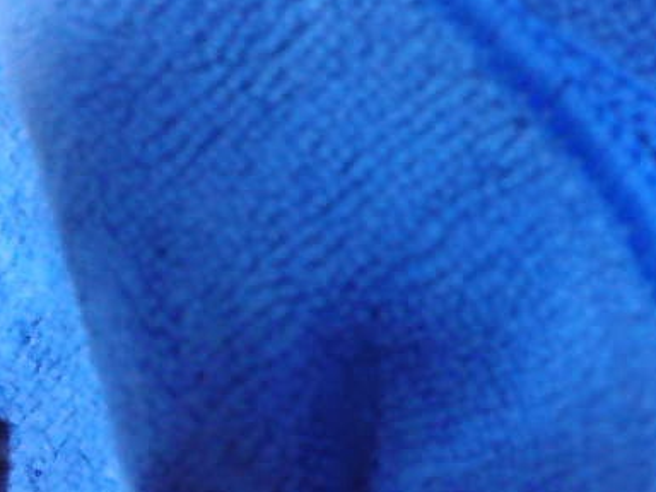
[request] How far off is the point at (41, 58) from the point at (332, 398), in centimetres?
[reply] 5.5 cm.
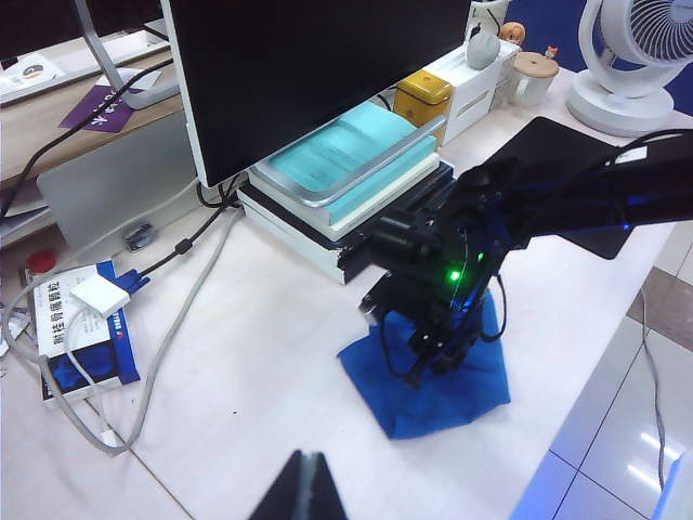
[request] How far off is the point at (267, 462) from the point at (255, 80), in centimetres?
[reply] 39.8 cm.
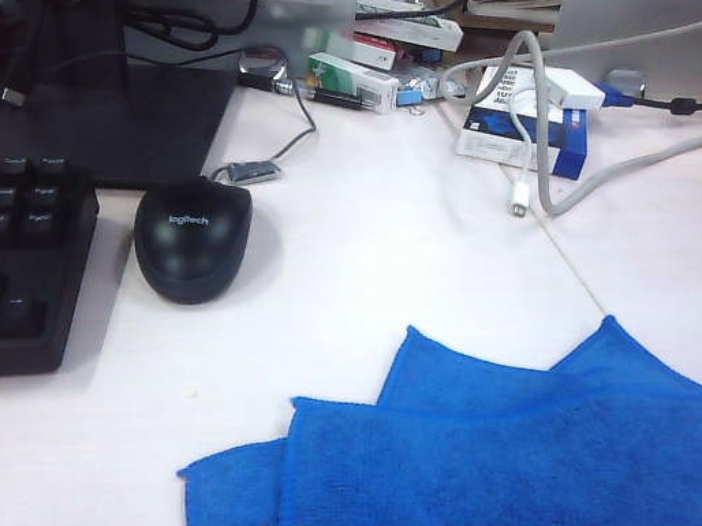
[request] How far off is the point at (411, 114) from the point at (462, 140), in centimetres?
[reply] 8.3 cm.
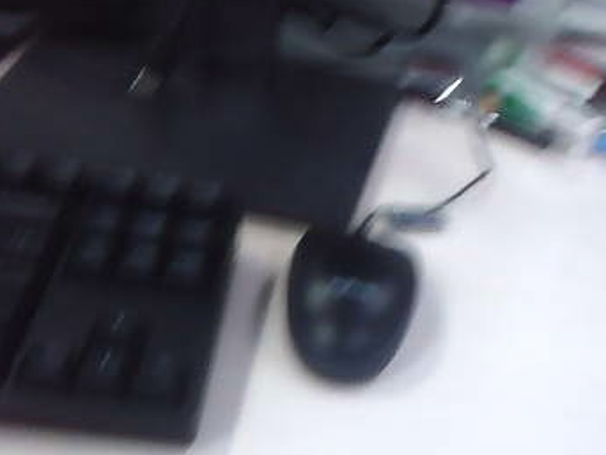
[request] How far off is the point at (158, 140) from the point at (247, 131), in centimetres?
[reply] 5.4 cm.
